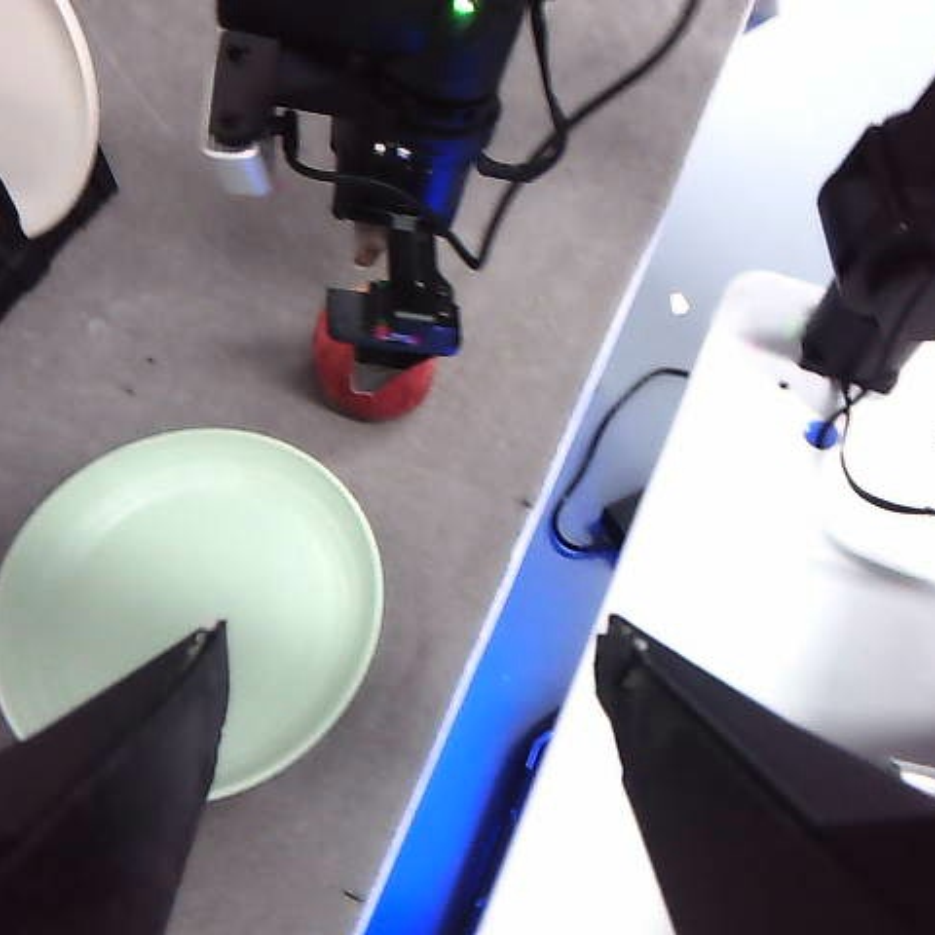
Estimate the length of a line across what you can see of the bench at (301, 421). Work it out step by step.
True size ≈ 34.6 cm
Edge pixels: (23, 303), (524, 517)
Size in pixels = √((524 − 23)² + (517 − 303)²) = 545 px
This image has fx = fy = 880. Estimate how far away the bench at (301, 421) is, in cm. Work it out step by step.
Distance from the camera = focal length × true size / size in pixels = 880 × 34.6 / 545 = 55.9 cm
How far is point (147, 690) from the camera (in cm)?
10.6
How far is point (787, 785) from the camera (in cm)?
8.3
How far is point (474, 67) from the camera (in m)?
0.34
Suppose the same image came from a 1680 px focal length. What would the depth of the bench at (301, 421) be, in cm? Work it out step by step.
Distance from the camera = focal length × true size / size in pixels = 1680 × 34.6 / 545 = 106.7 cm
